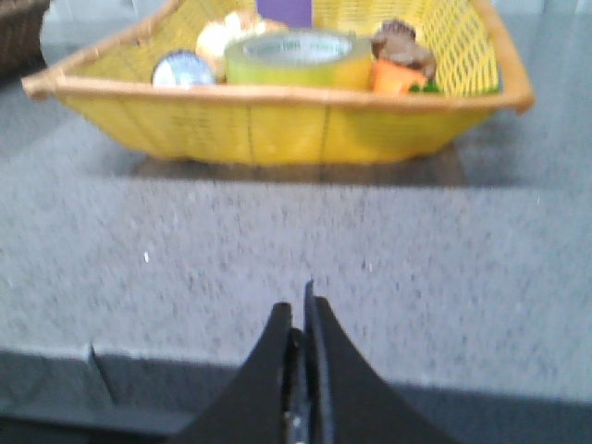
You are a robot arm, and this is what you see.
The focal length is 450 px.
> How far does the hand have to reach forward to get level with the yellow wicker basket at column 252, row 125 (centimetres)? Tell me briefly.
17.7 cm more.
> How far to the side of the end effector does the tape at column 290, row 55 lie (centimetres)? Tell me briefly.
I'd say 0.7 cm to the left.
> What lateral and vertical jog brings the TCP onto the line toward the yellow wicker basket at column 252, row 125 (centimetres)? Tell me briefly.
Go 2.9 cm to the left and 2.3 cm up.
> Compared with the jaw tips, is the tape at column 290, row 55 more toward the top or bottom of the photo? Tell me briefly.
The tape at column 290, row 55 is nearer the top of the photo than the jaw tips.
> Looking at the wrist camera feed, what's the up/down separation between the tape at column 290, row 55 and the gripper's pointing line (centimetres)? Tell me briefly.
Roughly 5.9 cm up.
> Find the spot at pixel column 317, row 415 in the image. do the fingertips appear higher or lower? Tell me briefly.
In the image, the fingertips appear higher than the spot at pixel column 317, row 415.
